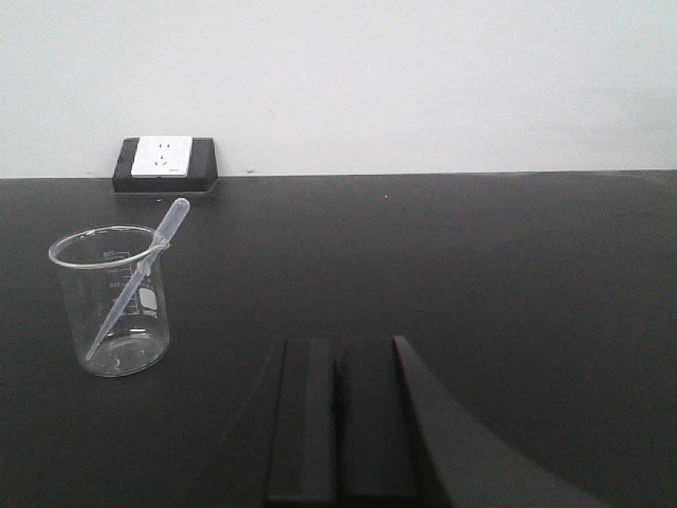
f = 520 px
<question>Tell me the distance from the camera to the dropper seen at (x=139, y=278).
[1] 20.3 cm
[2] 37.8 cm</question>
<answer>[2]</answer>
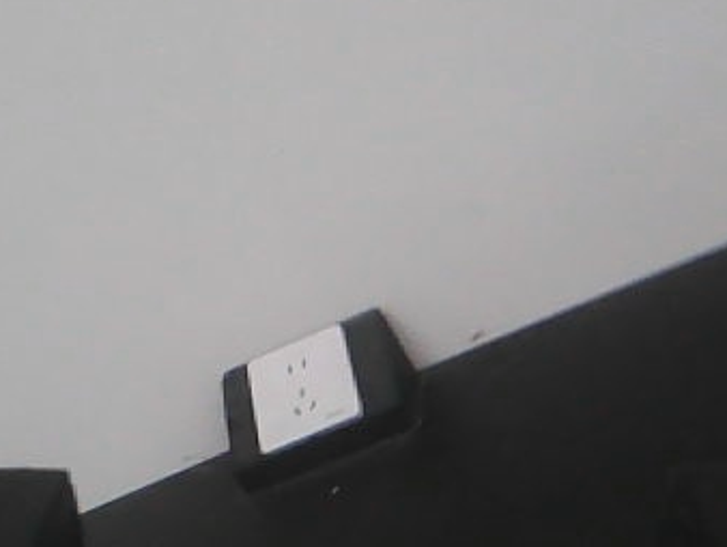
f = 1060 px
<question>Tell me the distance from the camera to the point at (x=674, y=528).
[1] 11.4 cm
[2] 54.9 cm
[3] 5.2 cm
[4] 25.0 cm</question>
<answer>[1]</answer>
